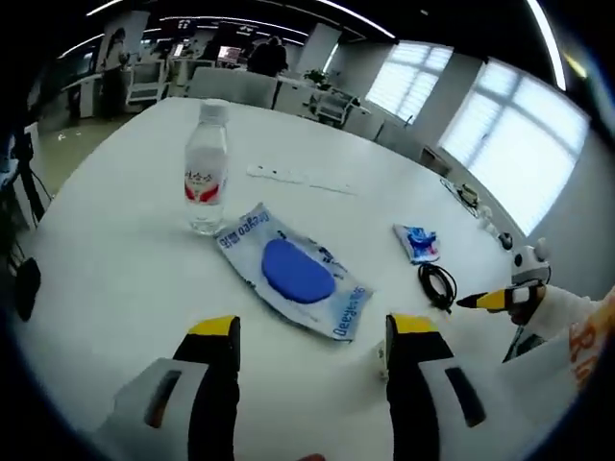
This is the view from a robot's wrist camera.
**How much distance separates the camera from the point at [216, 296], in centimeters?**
Close to 20.8 centimeters.

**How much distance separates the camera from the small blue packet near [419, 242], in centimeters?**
Close to 41.7 centimeters.

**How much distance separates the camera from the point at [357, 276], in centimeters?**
Close to 31.3 centimeters.

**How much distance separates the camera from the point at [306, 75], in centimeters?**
Close to 281.6 centimeters.

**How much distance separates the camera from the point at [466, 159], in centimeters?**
Close to 190.7 centimeters.

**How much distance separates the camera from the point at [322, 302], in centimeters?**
Close to 25.1 centimeters.

